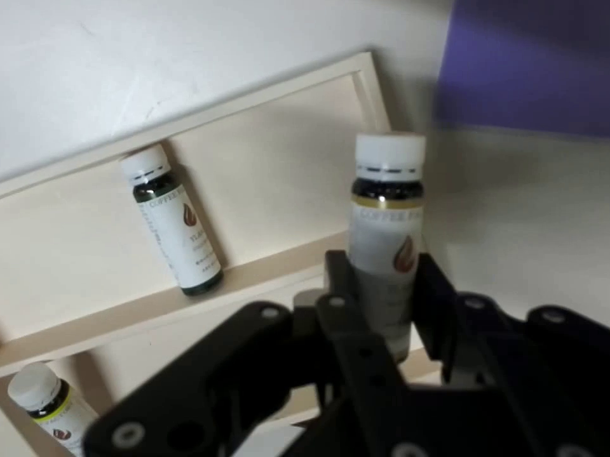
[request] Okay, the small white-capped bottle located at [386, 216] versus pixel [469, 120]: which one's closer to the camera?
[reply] small white-capped bottle located at [386, 216]
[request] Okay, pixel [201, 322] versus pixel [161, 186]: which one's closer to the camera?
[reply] pixel [161, 186]
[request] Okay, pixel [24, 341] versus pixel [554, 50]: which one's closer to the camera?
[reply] pixel [554, 50]
